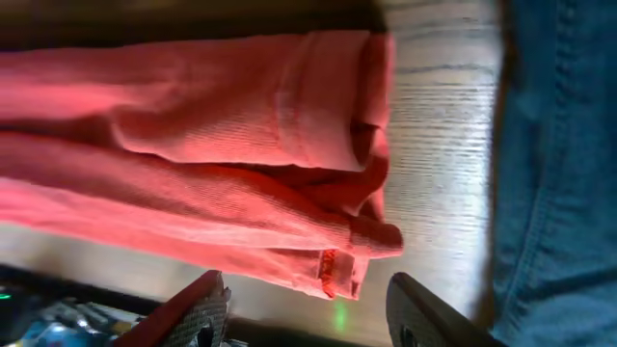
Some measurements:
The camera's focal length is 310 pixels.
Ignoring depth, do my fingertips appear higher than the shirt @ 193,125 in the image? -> no
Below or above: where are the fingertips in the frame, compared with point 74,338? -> above
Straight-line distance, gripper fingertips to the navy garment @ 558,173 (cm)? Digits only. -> 7.7
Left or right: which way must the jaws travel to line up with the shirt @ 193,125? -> left
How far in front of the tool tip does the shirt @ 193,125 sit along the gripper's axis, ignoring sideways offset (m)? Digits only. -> 0.019
